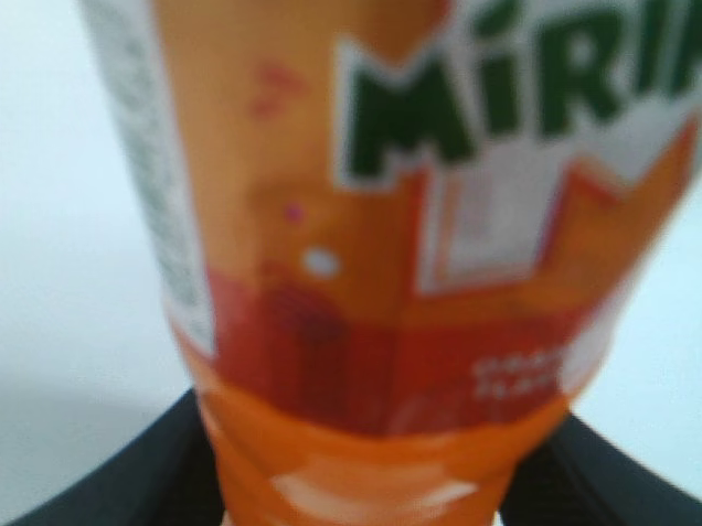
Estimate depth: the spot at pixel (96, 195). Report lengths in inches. 9.2
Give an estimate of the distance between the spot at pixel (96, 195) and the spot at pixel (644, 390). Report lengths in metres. 0.221
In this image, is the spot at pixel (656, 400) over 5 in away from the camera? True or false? true
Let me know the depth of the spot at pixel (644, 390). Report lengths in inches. 6.8
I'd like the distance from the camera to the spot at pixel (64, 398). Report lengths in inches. 6.5
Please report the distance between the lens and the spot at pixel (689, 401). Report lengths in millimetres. 172
